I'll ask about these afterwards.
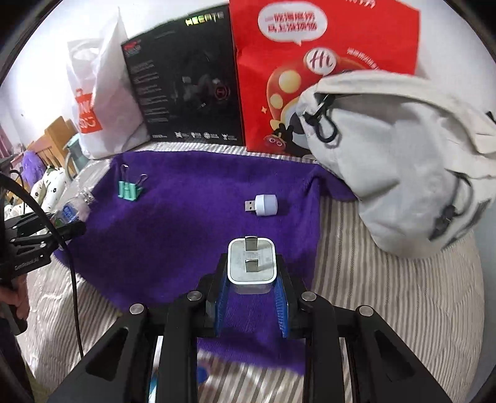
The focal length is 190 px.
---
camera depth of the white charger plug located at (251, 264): 3.8 in.
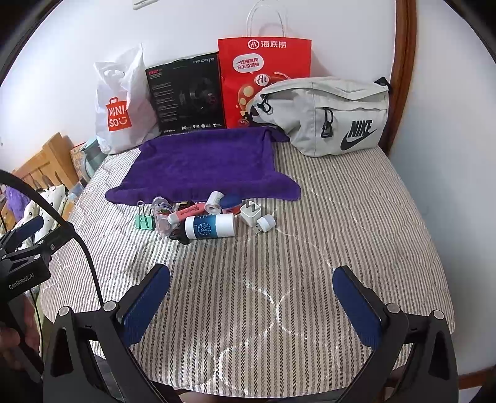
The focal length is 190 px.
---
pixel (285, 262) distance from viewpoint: 10.5 in.
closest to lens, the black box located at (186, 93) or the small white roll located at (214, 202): The small white roll.
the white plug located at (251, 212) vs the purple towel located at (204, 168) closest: The white plug.
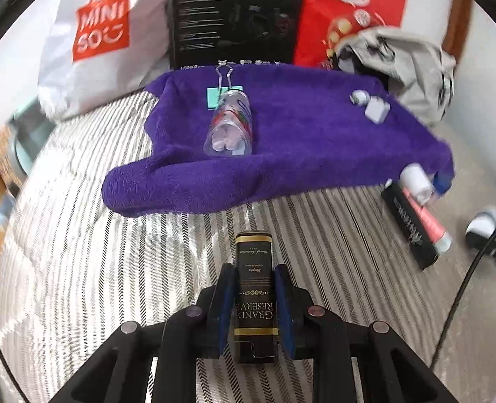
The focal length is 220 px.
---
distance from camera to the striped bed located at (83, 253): 4.9 in.
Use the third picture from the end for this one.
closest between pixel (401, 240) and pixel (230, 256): Pixel (230, 256).
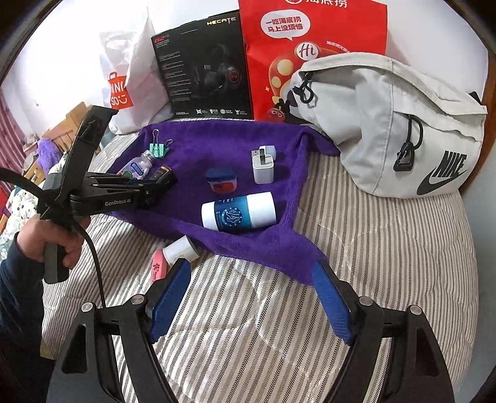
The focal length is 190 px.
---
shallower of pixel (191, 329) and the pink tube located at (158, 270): Pixel (191, 329).
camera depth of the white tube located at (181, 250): 7.2 in.
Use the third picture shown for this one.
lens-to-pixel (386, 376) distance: 1.5 in.
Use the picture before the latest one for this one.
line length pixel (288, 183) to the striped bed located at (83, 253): 6.4 in.
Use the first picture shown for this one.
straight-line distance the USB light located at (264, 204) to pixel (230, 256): 4.2 in.
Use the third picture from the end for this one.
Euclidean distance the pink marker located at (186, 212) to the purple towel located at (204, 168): 5.9 in.
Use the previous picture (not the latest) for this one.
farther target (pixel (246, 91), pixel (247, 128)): Pixel (246, 91).
